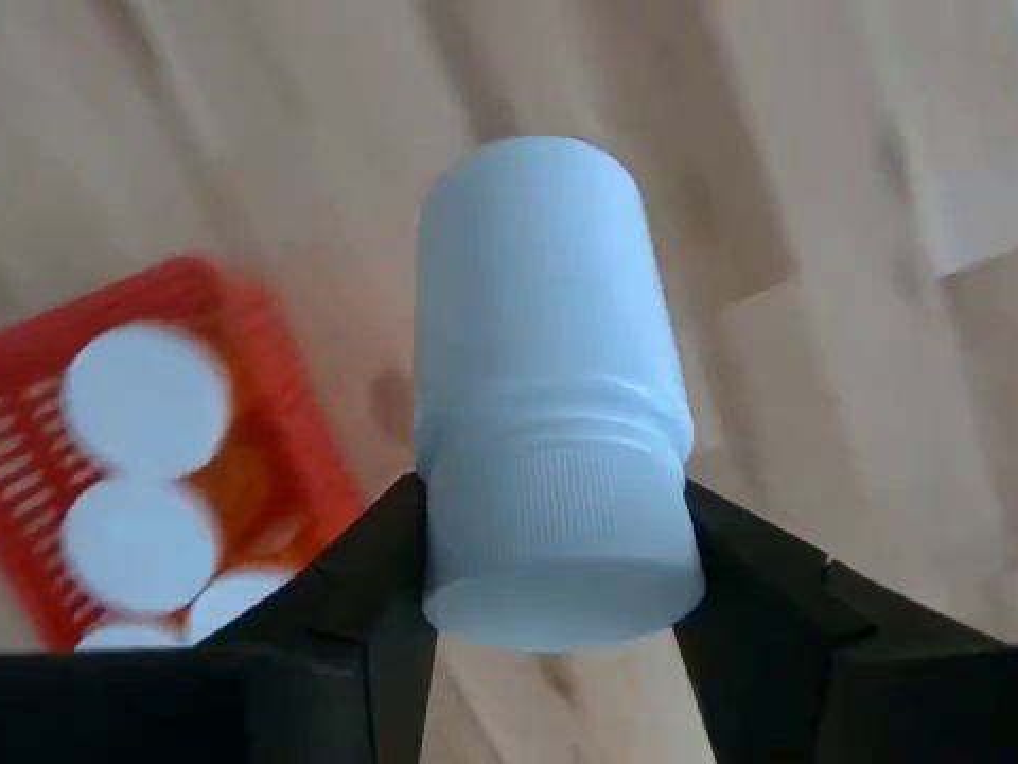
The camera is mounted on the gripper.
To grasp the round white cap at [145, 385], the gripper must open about 0.047 m.
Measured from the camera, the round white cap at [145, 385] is 0.192 m away.
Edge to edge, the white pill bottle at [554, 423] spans 0.037 m.
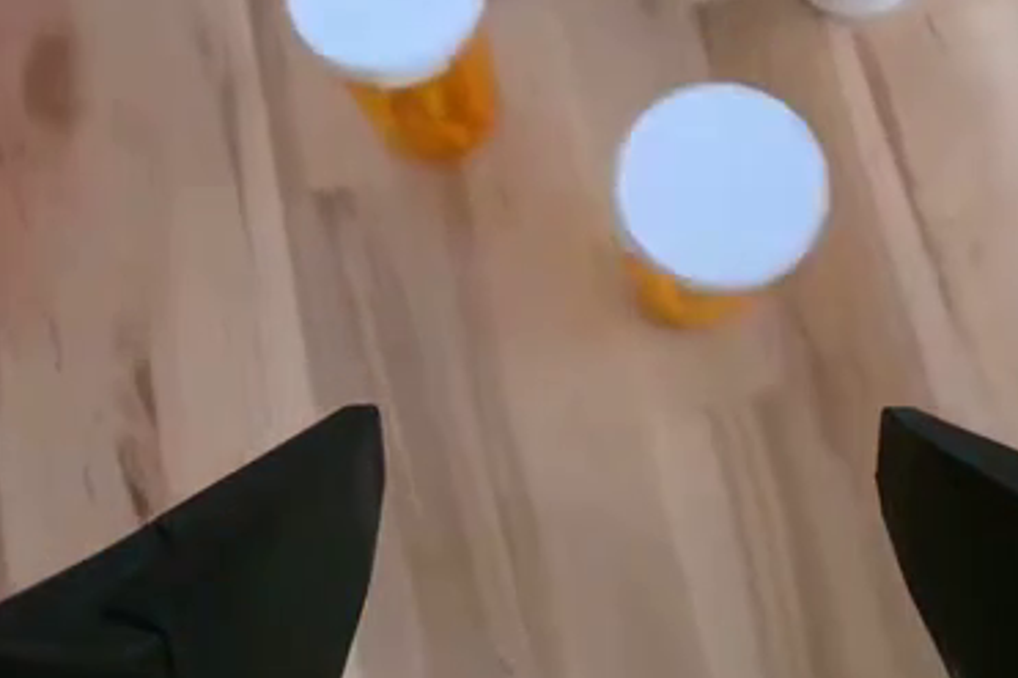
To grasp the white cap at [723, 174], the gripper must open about 0.044 m.
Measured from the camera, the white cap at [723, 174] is 0.184 m away.
